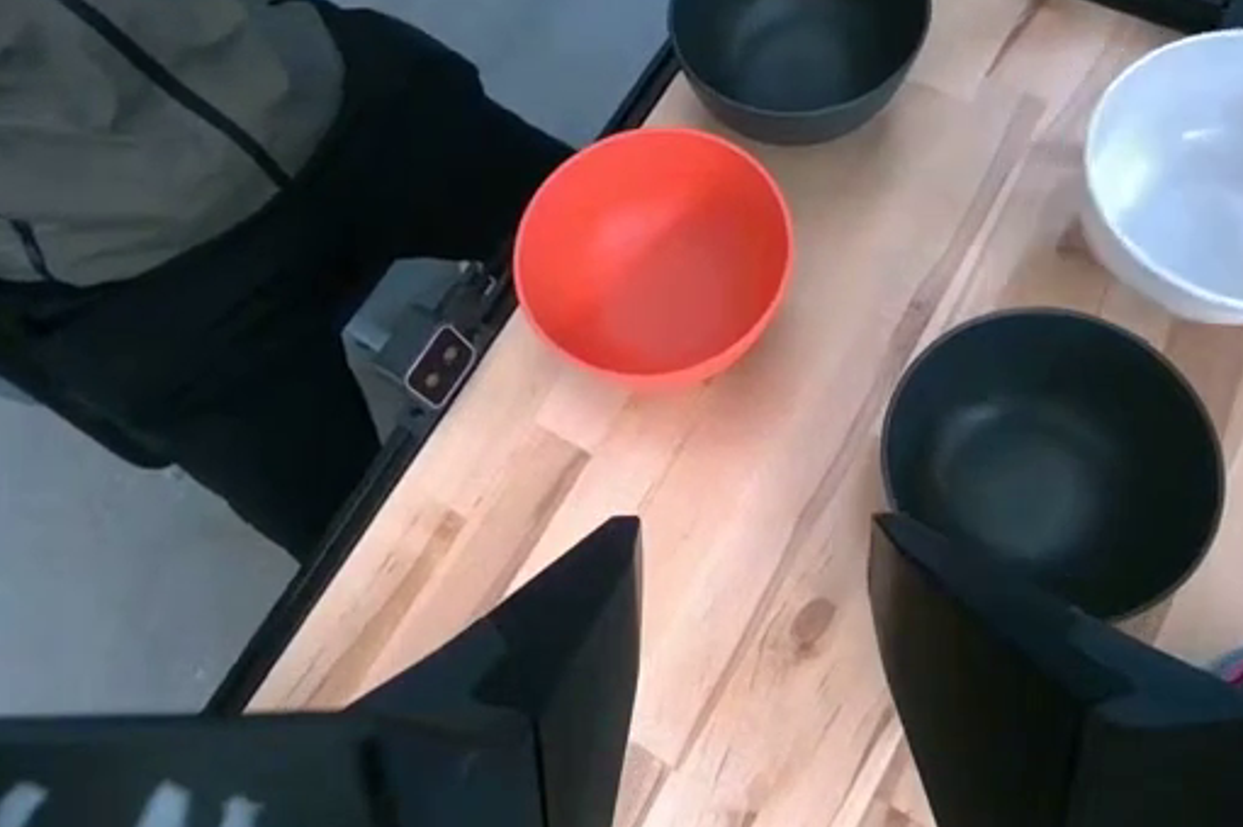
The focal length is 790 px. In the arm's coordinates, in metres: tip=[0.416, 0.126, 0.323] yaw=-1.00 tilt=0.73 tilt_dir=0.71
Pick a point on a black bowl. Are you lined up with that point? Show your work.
Black bowl: pixel (1054, 456)
Going straight down, the gripper lands at: (783, 665)
Gap right in the picture ≈ 0.144 m
Gap up in the picture ≈ 0.101 m
Picture right, in the arm's axes = (cos(yaw), sin(yaw)) = (cos(-1.00), sin(-1.00)) = (0.540, -0.841)
Picture up, in the arm's axes = (-sin(yaw), cos(yaw)) = (0.841, 0.540)
Move = gap right * picture right + gap up * picture up = 0.144 * (0.540, -0.841) + 0.101 * (0.841, 0.540) = (0.163, -0.067) m
Goal = tip + move = (0.416, 0.126) + (0.163, -0.067) = (0.579, 0.059) m
Distance to move = sqrt(0.163^2 + (-0.067)^2) = 0.176 m
Lined up (within 0.02 m)? 0.176 >= 0.02, so no
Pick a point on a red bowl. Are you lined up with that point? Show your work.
Red bowl: pixel (655, 246)
Going straight down, the gripper lands at: (783, 665)
Gap right in the picture ≈ -0.068 m
Gap up in the picture ≈ 0.235 m
Picture right, in the arm's axes = (cos(yaw), sin(yaw)) = (cos(-1.00), sin(-1.00)) = (0.540, -0.841)
Picture up, in the arm's axes = (-sin(yaw), cos(yaw)) = (0.841, 0.540)
Move = gap right * picture right + gap up * picture up = -0.068 * (0.540, -0.841) + 0.235 * (0.841, 0.540) = (0.161, 0.184) m
Goal = tip + move = (0.416, 0.126) + (0.161, 0.184) = (0.577, 0.310) m
Distance to move = sqrt(0.161^2 + 0.184^2) = 0.244 m
Lined up (within 0.02 m)? 0.244 >= 0.02, so no
